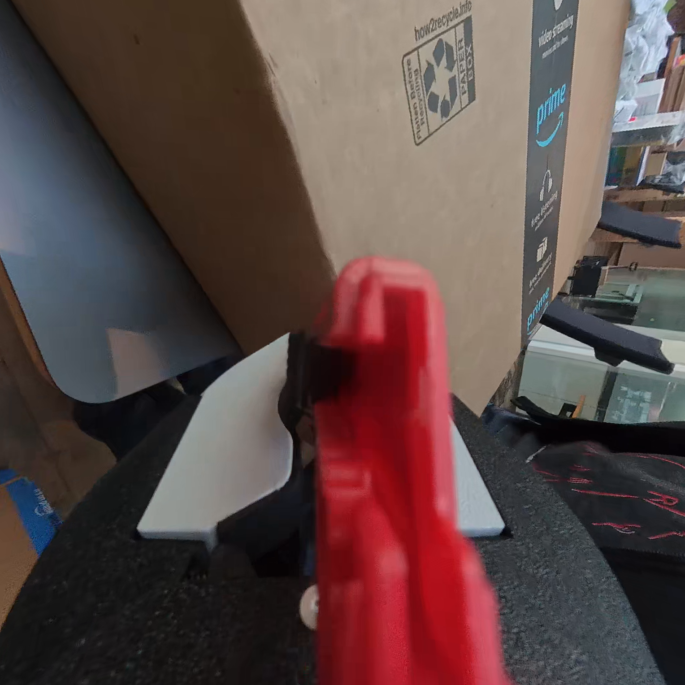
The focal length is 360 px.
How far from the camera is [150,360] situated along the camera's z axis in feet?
0.68

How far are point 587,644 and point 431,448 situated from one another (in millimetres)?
33

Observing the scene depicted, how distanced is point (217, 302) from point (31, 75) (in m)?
0.13

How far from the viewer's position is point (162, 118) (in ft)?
0.43

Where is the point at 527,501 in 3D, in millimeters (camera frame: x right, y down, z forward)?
(34, 30, 68)

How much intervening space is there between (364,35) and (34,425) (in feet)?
3.13

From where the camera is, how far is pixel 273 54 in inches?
3.55

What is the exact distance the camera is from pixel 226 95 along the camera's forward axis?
0.10m

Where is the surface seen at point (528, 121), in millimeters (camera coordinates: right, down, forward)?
(104, -124, 218)

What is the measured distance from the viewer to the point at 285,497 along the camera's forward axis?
6.8 centimetres

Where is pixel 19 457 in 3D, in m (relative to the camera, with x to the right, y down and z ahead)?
(-0.689, 0.246, 0.720)

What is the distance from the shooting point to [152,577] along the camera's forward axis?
0.174 ft

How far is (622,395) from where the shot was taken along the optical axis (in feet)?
12.01

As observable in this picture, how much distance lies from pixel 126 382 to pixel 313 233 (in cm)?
14.9

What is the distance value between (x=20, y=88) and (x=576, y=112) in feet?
1.13

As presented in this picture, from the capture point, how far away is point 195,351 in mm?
229

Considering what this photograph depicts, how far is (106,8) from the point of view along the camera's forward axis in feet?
0.37
